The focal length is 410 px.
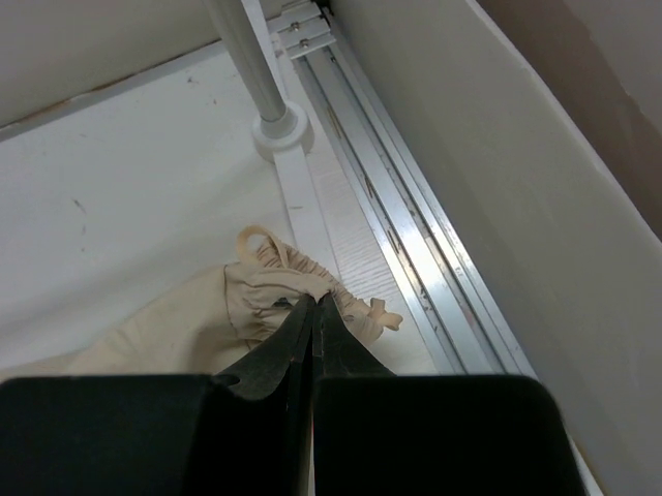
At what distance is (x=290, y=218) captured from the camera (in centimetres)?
36.4

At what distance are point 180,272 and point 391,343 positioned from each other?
203mm

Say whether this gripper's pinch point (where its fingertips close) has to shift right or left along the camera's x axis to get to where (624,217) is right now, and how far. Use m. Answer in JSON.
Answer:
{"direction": "right", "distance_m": 0.159}

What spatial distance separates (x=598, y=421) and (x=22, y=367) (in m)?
0.479

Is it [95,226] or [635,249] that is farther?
[95,226]

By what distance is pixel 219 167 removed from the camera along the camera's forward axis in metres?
0.413

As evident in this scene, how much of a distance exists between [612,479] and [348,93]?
1.398 ft

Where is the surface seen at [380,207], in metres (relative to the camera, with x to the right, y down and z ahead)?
(0.047, -0.043, 0.407)

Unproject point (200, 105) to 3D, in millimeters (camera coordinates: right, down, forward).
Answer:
(-144, -158, 442)

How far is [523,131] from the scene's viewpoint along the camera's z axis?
264 millimetres

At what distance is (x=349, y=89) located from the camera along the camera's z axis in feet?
1.493

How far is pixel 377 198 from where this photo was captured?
1.342 feet

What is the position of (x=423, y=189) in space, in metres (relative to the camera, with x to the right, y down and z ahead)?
(0.090, -0.061, 0.406)

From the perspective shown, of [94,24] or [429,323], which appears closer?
[429,323]

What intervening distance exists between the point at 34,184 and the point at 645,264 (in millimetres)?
534

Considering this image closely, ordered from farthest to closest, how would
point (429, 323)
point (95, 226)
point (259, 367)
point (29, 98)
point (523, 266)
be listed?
point (29, 98) > point (95, 226) > point (429, 323) > point (523, 266) > point (259, 367)

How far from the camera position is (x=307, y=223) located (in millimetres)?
362

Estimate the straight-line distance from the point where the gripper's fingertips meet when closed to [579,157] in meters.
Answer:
0.179

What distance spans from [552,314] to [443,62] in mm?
212

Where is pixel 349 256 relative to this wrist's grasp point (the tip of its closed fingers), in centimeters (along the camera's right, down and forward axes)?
(2.0, -1.4, 21.9)

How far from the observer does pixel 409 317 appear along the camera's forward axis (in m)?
0.346

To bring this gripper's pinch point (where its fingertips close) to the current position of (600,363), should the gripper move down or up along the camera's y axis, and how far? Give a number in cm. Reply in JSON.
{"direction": "down", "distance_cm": 5.7}

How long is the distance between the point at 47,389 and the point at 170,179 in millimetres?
415

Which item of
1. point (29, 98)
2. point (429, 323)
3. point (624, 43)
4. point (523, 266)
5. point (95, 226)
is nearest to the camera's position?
point (624, 43)

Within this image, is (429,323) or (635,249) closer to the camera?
(635,249)

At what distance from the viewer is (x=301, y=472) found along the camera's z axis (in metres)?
0.072

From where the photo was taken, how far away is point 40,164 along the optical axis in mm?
438
